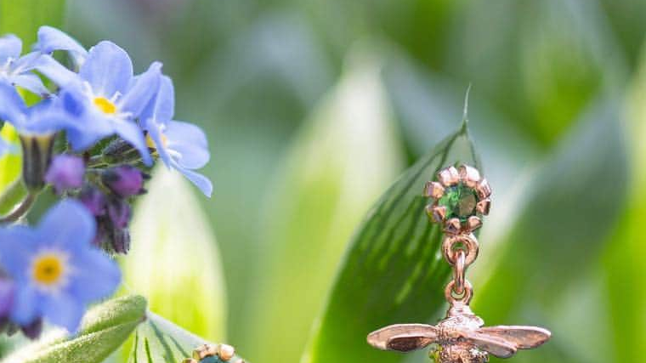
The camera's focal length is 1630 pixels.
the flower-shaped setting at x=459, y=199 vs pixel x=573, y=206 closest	The flower-shaped setting at x=459, y=199
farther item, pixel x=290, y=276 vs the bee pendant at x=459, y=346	Pixel x=290, y=276
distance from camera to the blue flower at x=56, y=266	119 millimeters
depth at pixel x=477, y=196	135 millimeters
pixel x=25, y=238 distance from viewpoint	118 millimeters
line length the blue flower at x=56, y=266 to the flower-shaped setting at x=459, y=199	37 millimeters
